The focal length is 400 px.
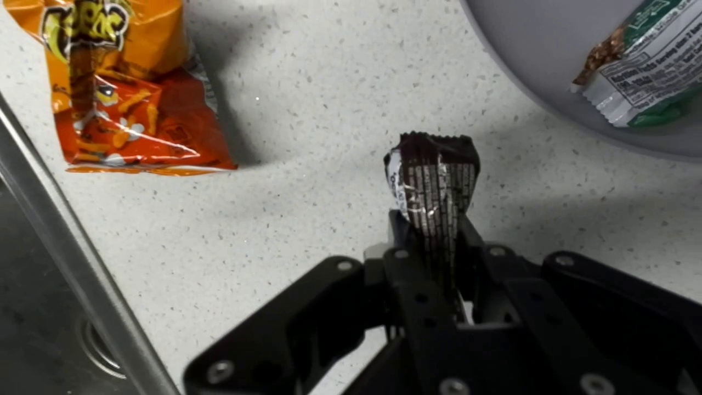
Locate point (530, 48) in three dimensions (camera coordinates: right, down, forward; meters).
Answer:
(0.081, -0.067, 0.186)

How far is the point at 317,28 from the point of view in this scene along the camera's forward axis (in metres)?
0.211

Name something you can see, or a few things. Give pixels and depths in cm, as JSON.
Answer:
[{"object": "orange-and-red bag", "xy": [126, 87], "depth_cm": 19.5}, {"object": "dark-wrapped bar", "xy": [436, 169], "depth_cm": 14.7}]

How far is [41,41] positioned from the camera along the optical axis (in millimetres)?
201

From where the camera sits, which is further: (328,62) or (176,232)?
(176,232)

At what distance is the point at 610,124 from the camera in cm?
18.9

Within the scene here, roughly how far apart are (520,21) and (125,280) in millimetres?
316

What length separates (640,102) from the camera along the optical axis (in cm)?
18.0

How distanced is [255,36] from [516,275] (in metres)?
0.182

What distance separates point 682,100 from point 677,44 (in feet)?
0.096

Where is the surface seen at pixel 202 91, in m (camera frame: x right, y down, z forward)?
(-0.082, -0.054, 0.216)

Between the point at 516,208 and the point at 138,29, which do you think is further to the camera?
the point at 516,208

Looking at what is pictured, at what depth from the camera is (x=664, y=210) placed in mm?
209

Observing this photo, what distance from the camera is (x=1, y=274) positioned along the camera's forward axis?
0.528 meters

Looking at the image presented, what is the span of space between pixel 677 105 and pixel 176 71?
237 millimetres

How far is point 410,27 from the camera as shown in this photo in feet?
0.662

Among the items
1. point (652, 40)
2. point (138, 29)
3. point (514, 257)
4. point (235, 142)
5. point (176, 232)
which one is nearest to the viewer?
point (514, 257)

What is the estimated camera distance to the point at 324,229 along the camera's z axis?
25.4 cm
